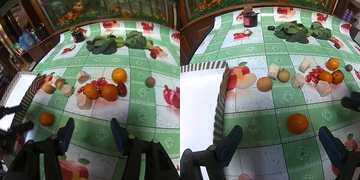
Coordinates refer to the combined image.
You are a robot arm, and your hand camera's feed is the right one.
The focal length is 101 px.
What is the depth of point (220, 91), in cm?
14.0
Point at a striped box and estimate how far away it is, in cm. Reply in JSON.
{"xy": [221, 98], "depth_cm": 14.4}
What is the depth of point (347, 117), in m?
0.184
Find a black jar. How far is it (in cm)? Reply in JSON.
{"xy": [250, 20], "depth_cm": 27.9}
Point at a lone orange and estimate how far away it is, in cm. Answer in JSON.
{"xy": [297, 123], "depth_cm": 14.1}
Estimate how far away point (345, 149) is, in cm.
6.5
